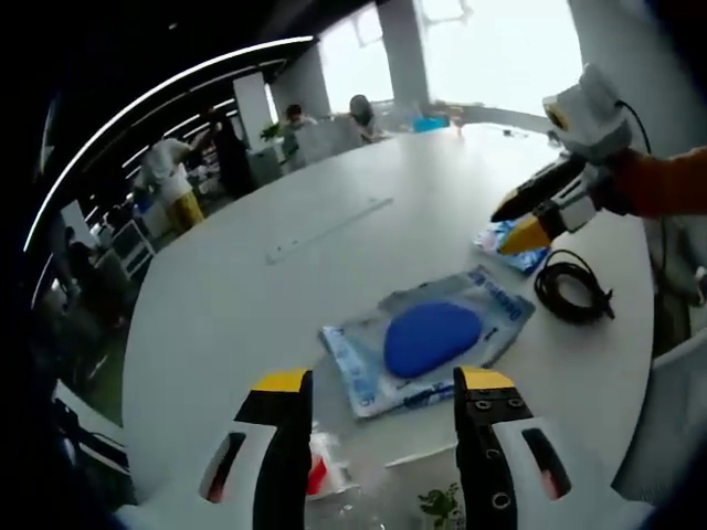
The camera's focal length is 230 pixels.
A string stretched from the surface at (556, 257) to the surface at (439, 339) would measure 0.25m.
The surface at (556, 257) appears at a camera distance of 0.29m.
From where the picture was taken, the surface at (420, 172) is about 0.62m away.
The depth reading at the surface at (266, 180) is 2.53m.
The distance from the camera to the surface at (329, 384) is 0.22m.
